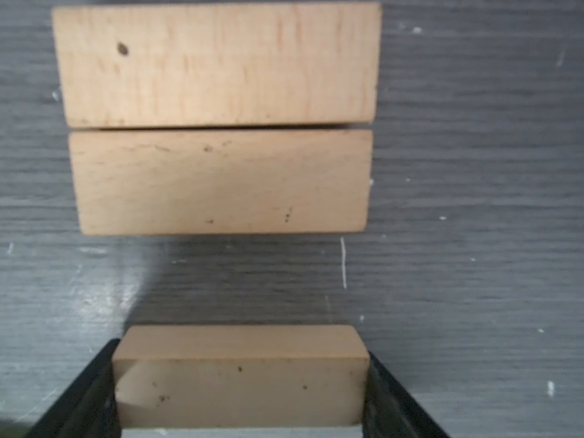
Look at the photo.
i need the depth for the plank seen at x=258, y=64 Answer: 65 mm
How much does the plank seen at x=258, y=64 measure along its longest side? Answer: 74 mm
